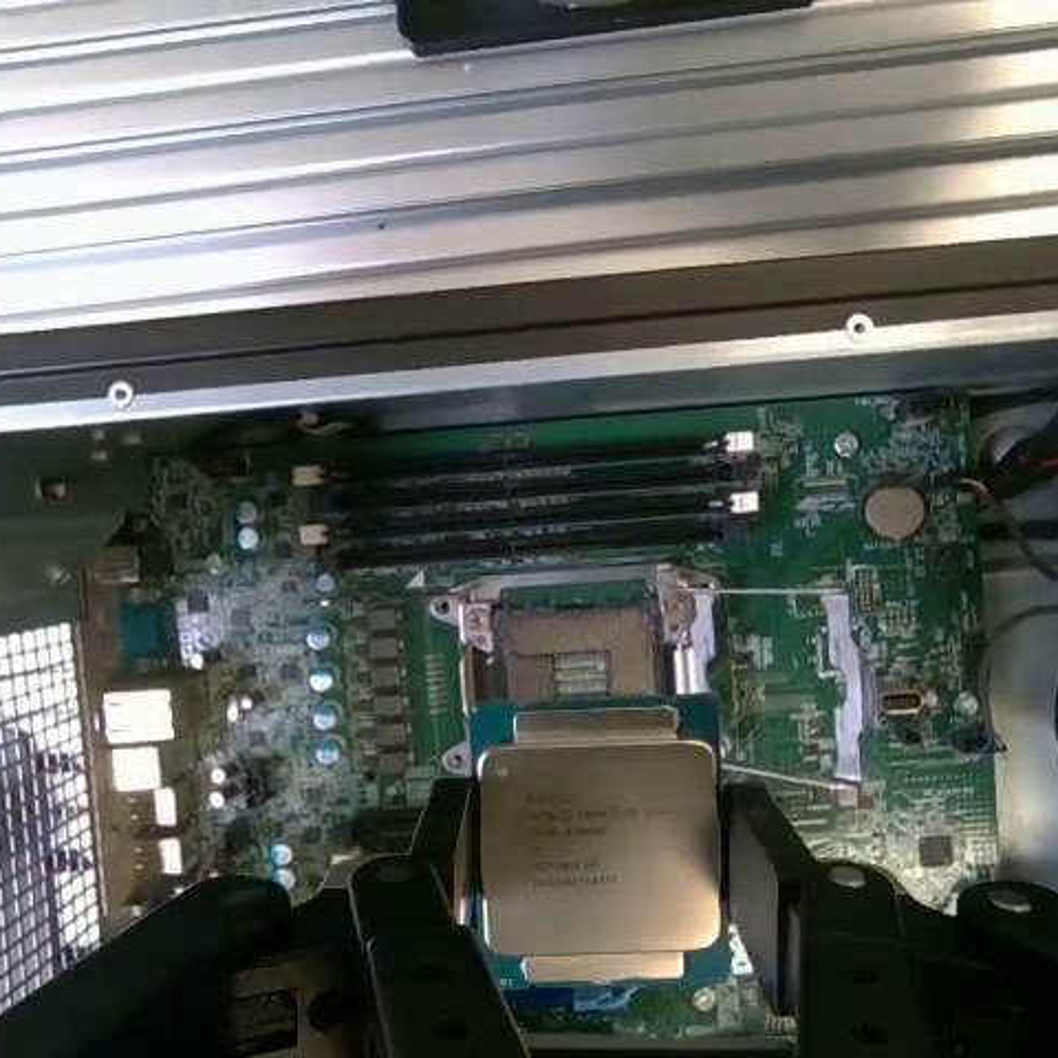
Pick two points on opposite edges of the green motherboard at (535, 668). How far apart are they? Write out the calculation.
Real size ≈ 28.0 cm
Edge pixels: (205, 683), (980, 648)
Size in pixels = sqrt((980 - 205)^2 + (683 - 648)^2) = 776 px
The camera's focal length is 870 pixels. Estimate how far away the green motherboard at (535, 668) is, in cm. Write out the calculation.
Distance from the camera = focal length * real size / size in pixels = 870 * 28.0 / 776 = 31.4 cm
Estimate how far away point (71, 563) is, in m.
0.255
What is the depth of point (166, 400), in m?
0.164
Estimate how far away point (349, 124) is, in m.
0.336
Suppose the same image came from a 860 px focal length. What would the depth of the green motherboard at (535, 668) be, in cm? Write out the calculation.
Distance from the camera = focal length * real size / size in pixels = 860 * 28.0 / 776 = 31.0 cm
